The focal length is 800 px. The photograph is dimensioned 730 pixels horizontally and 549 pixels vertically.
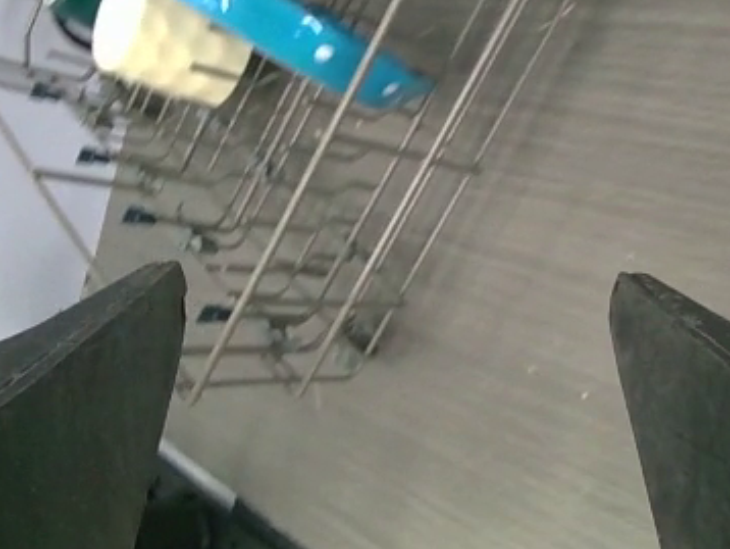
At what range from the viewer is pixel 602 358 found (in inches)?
16.56

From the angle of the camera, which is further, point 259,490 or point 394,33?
point 259,490

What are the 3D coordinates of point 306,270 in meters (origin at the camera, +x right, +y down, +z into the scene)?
(-0.039, -0.004, 0.556)

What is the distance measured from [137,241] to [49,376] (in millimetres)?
637

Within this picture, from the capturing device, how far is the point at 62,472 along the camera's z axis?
10.3 cm

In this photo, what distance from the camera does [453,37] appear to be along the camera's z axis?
1.604 feet

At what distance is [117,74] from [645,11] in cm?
34.4

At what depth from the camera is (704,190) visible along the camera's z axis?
1.267ft

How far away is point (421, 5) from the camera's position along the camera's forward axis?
50.6cm

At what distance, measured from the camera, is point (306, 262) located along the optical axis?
554 millimetres

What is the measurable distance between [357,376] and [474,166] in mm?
159

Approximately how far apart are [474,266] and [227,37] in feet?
0.750

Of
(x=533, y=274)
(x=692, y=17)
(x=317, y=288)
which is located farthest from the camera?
(x=317, y=288)

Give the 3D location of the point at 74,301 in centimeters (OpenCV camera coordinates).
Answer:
(-29.7, 2.5, 84.0)

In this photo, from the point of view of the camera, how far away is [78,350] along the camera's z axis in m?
0.105

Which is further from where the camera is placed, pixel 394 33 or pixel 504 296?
pixel 394 33

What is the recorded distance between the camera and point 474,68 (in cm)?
47.8

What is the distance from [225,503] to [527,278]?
0.302 metres

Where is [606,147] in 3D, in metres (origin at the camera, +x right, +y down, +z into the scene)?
(0.131, -0.069, 0.422)

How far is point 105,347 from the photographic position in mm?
114

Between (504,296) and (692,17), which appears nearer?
(692,17)

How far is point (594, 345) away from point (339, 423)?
0.630 feet

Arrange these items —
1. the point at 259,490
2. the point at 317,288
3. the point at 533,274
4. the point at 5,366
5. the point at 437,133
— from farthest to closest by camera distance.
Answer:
the point at 259,490, the point at 317,288, the point at 437,133, the point at 533,274, the point at 5,366
